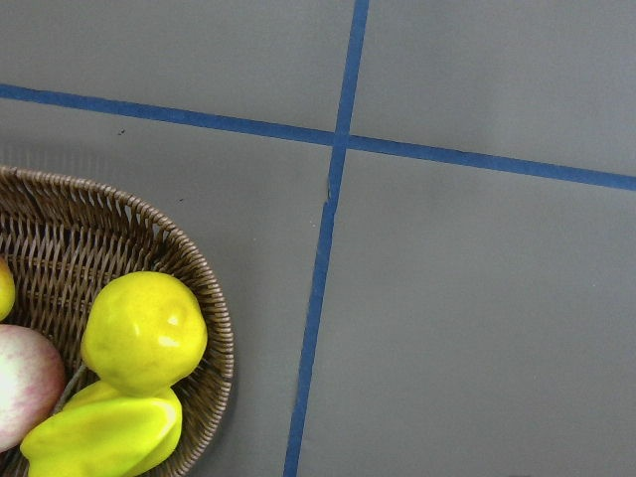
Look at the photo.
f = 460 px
[request] Do you know how wide the yellow-green fruit @ (144, 340) is in millimetres? Roughly is fine. Leave out the unit.
[reply] 71
[request] What's the camera's distance to the round wicker basket @ (74, 234) in millimetres? Roughly is fine. Leave out the unit.
[reply] 329
